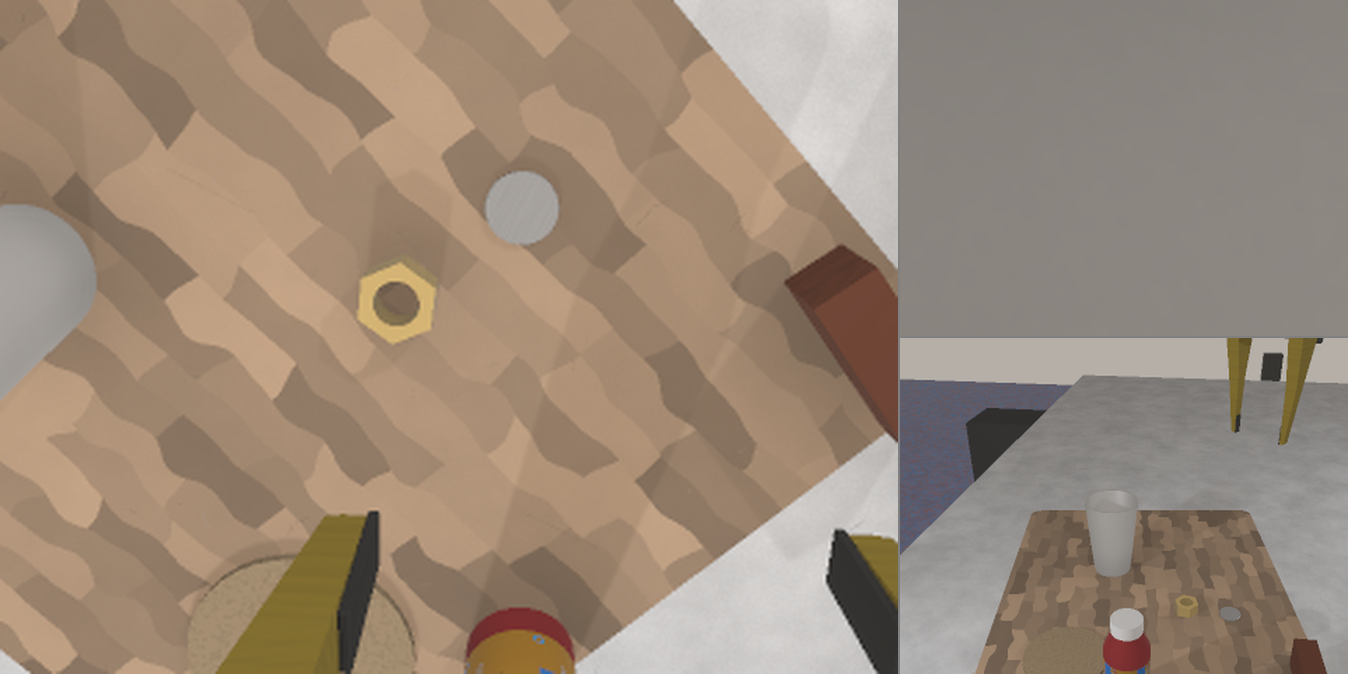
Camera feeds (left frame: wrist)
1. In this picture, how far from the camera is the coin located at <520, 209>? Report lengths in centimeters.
around 31.6 cm
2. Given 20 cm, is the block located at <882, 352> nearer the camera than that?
no
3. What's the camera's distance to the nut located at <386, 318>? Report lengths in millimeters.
around 324 mm
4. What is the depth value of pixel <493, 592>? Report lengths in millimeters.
around 367 mm
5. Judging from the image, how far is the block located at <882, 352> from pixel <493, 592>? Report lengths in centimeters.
around 17.4 cm
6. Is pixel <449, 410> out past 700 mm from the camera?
no
